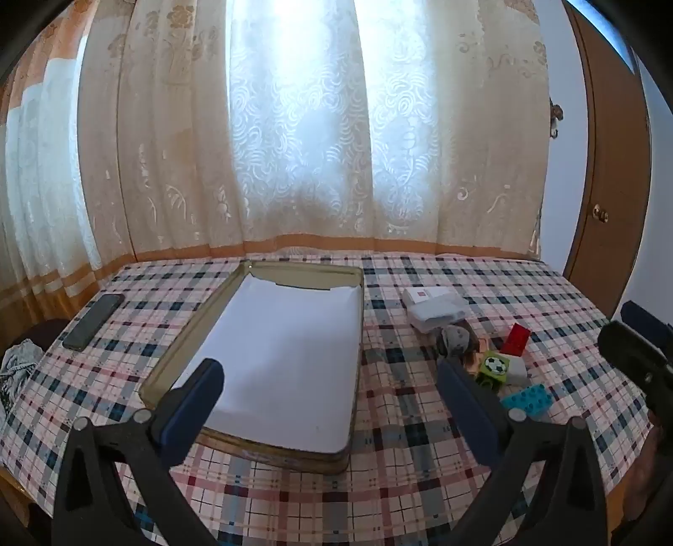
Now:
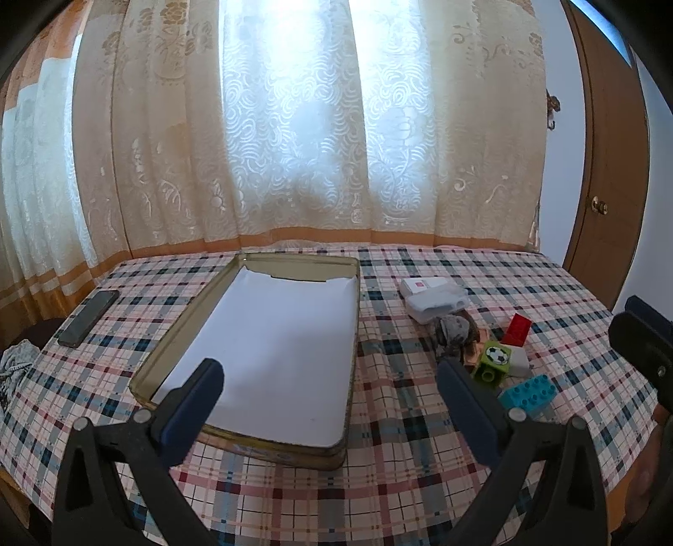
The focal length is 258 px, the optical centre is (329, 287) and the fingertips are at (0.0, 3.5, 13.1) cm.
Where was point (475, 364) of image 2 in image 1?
[475, 373]
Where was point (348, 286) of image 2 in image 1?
[352, 294]
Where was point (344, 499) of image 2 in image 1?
[347, 502]
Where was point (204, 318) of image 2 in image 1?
[211, 324]
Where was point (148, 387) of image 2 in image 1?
[157, 392]
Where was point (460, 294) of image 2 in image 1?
[461, 304]
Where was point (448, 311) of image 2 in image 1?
[449, 321]
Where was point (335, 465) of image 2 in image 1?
[339, 470]
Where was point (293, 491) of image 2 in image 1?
[299, 495]
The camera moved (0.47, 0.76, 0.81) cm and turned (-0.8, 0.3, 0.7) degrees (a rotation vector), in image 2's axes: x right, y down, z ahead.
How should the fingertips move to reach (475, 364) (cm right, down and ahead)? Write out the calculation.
Same point in image 1: (475, 373)
Lens distortion: too large to triangulate
Estimated depth ≈ 21.7 cm
Right of the camera ≈ 14.5 cm
Down from the camera ≈ 7.6 cm
From the fingertips = (right, down, depth) - fingertips = (14.5, 7.6, 21.7) - (0.0, 3.5, 13.1) = (14.5, 4.1, 8.6) cm
Between the fingers? no
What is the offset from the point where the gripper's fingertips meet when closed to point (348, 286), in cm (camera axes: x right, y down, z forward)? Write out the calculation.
Same point in image 1: (352, 294)
Lens distortion: small
With the camera's turn undone = (352, 294) rotated by (0.8, -0.3, -0.7) degrees = (351, 290)
Disparity in y = 290 - 286 = 4 px, too small to triangulate
Estimated depth ≈ 38.8 cm
Right of the camera = (x - centre x) · depth / focal length = (348 - 329) · 38.8 / 258 = 2.9 cm
Down from the camera = (y - centre y) · depth / focal length = (286 - 287) · 38.8 / 258 = -0.2 cm
From the fingertips = (right, down, depth) - fingertips = (2.9, -0.2, 38.8) - (0.0, 3.5, 13.1) = (2.9, -3.7, 25.7) cm
Between the fingers? no
